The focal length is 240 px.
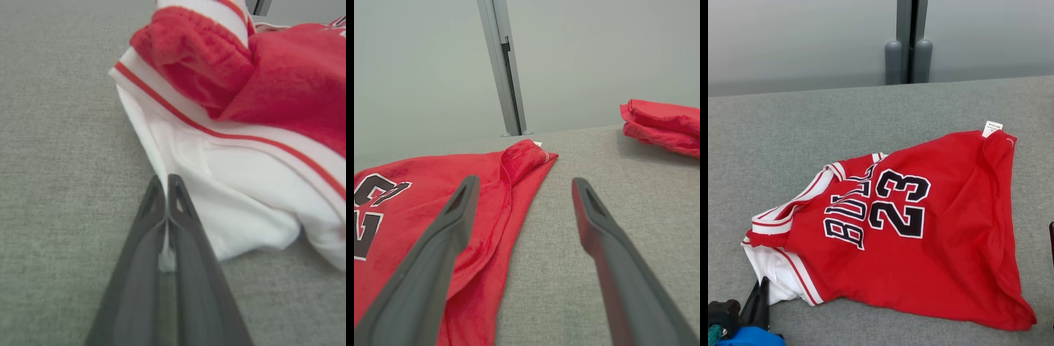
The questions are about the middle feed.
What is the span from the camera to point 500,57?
595mm

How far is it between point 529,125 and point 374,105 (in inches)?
18.54

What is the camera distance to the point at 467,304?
0.530ft

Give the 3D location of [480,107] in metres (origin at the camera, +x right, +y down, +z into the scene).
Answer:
(-0.136, -0.189, 0.669)

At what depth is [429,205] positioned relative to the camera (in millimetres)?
207

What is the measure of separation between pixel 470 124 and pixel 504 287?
595mm

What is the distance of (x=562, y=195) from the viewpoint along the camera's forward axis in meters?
0.246

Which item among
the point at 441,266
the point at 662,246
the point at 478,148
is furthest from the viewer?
the point at 478,148

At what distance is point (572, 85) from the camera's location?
0.610m

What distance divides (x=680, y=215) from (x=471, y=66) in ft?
1.918

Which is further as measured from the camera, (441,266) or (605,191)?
(605,191)

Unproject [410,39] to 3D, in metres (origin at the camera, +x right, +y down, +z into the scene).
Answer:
(-0.297, -0.339, 0.583)

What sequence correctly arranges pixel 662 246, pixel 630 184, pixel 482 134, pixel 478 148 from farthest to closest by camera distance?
1. pixel 482 134
2. pixel 478 148
3. pixel 630 184
4. pixel 662 246

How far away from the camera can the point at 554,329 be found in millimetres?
149

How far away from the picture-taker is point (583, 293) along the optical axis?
0.163 m

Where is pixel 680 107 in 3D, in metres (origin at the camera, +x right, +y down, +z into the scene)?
(0.186, -0.079, 0.279)

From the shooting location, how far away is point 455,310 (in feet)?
0.525

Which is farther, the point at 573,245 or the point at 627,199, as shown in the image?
the point at 627,199

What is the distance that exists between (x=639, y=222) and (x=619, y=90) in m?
0.497

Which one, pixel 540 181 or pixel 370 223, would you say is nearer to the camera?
pixel 370 223

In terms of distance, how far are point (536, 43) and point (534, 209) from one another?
48.2 centimetres

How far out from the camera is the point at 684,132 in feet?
0.827

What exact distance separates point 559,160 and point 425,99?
53.0 centimetres
